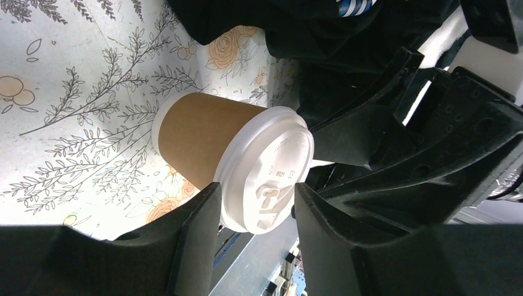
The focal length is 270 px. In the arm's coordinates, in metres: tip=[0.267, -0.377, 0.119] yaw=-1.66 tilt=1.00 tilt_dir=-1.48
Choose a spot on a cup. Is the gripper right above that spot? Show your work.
Cup: pixel (233, 143)
Going straight down, the gripper lands at: (244, 176)
Offset right in the picture ≈ 0.006 m, after correcting for the viewing angle (in raw pixels, the point is left of the landing spot)
Offset up in the picture ≈ 0.017 m
Picture right, in the arm's axes = (cos(yaw), sin(yaw)) = (cos(-1.66), sin(-1.66)) = (-0.089, -0.996)
Picture up, in the arm's axes = (-sin(yaw), cos(yaw)) = (0.996, -0.089)
Move = offset right · picture right + offset up · picture up = 0.006 · (-0.089, -0.996) + 0.017 · (0.996, -0.089) = (0.016, -0.007) m
New position = tip + move = (0.267, -0.377) + (0.016, -0.007) = (0.283, -0.384) m
Distance to move = √(0.016² + (-0.007)²) = 0.017 m
Lined up (within 0.02 m)? 0.017 < 0.02, so yes
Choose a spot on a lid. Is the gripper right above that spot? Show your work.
Lid: pixel (266, 160)
Going straight down, the gripper lands at: (244, 176)
Offset right in the picture ≈ 0.015 m
Offset up in the picture ≈ 0.003 m
Picture right, in the arm's axes = (cos(yaw), sin(yaw)) = (cos(-1.66), sin(-1.66)) = (-0.089, -0.996)
Picture up, in the arm's axes = (-sin(yaw), cos(yaw)) = (0.996, -0.089)
Move = offset right · picture right + offset up · picture up = 0.015 · (-0.089, -0.996) + 0.003 · (0.996, -0.089) = (0.002, -0.015) m
New position = tip + move = (0.267, -0.377) + (0.002, -0.015) = (0.269, -0.392) m
Distance to move = √(0.002² + (-0.015)²) = 0.015 m
Lined up (within 0.02 m)? 0.015 < 0.02, so yes
